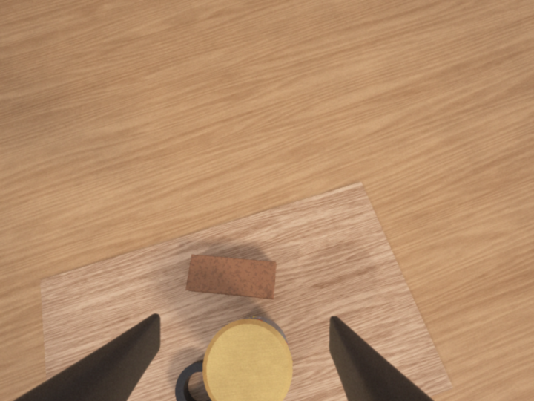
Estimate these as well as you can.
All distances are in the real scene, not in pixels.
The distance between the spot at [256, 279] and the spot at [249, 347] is 9.9 centimeters.
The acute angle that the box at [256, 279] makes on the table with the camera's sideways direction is 5 degrees.
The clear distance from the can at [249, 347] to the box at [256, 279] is 2.0 centimeters.
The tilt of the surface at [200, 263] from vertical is 90 degrees.
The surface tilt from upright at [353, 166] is 90 degrees.
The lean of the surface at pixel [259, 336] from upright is 90 degrees.
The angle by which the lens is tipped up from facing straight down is 19 degrees.
